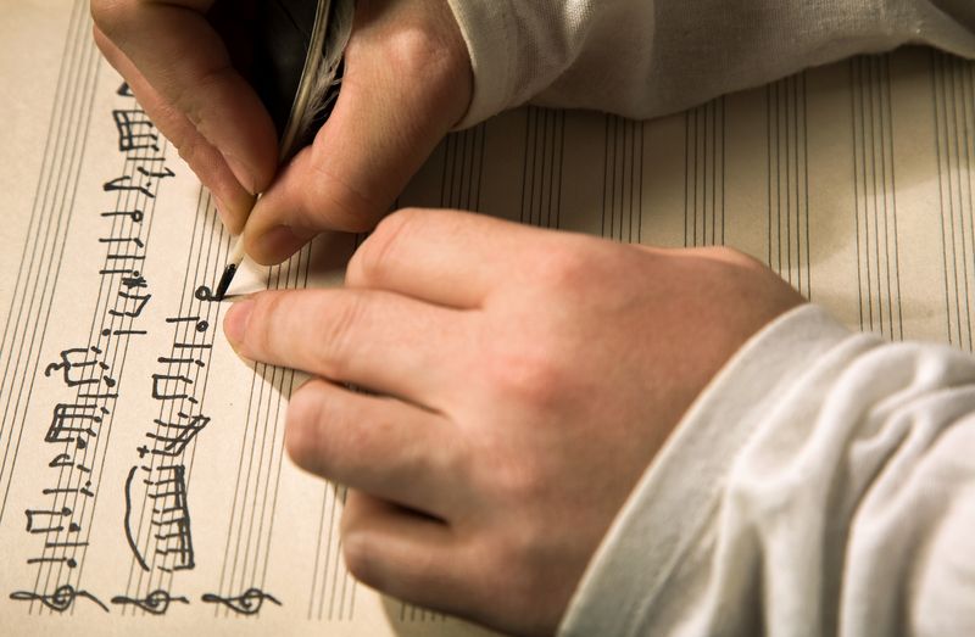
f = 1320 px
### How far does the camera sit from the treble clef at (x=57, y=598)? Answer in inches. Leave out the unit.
12

